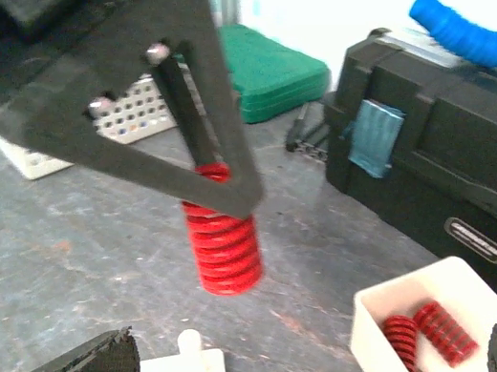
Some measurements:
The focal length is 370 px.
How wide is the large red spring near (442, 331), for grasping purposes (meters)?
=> 0.027 m.
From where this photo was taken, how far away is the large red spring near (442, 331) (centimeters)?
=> 31.0 cm.
